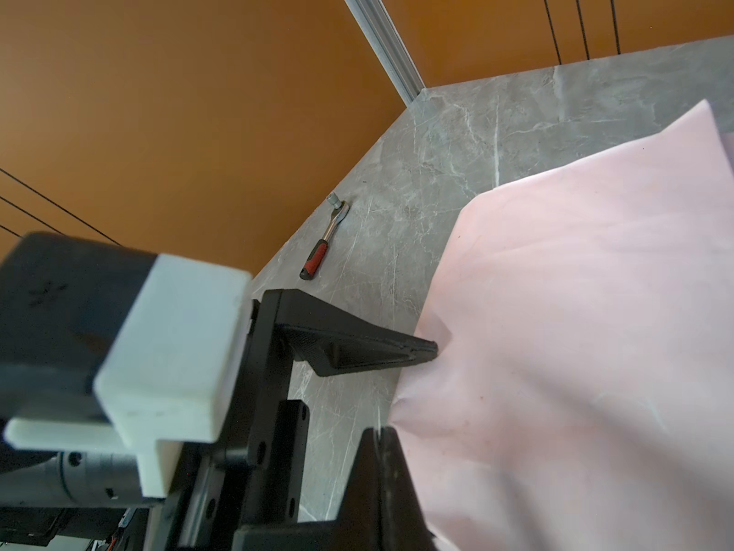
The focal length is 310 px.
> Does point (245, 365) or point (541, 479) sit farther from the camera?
Point (245, 365)
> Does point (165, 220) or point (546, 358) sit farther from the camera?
Point (165, 220)
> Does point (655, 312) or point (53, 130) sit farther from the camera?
Point (53, 130)
